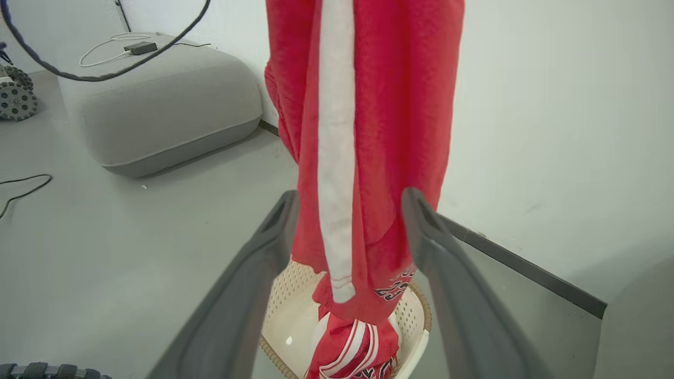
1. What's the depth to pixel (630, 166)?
About 349 mm.
